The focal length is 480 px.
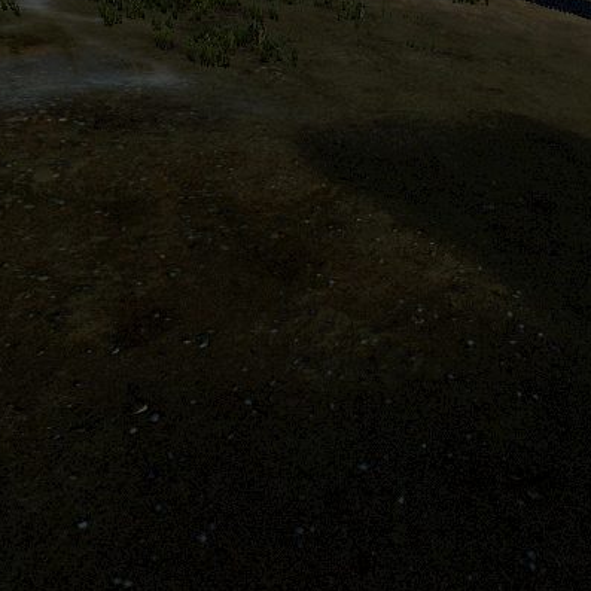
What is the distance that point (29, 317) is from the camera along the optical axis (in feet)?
12.9

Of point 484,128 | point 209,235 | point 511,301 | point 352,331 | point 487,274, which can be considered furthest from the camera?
point 484,128

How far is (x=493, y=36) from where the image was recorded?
1557 centimetres

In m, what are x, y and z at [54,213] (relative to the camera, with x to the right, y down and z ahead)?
(-2.37, -0.81, 5.17)

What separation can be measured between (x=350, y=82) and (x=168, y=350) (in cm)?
808

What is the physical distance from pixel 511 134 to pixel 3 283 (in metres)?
7.98

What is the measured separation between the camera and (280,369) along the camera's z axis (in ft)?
11.8

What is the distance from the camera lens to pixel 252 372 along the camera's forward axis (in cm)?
358

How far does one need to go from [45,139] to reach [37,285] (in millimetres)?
3049

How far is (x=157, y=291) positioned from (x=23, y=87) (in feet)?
18.8

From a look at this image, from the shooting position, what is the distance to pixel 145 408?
3281mm

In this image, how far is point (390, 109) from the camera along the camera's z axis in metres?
8.72

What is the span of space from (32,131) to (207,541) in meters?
5.91

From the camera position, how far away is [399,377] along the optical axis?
3.53 m

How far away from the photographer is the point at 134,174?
5930 millimetres

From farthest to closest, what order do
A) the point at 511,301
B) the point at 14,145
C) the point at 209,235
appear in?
the point at 14,145 > the point at 209,235 > the point at 511,301

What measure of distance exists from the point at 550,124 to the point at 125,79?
789 cm

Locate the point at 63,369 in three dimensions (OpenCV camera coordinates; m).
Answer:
(-1.58, 0.52, 3.53)

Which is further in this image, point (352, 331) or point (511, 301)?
point (511, 301)

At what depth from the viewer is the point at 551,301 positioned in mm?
4366

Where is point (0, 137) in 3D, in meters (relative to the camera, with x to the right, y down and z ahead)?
(-3.52, -1.90, 6.38)

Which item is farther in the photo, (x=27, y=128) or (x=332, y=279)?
(x=27, y=128)

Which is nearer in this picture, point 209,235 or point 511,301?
point 511,301
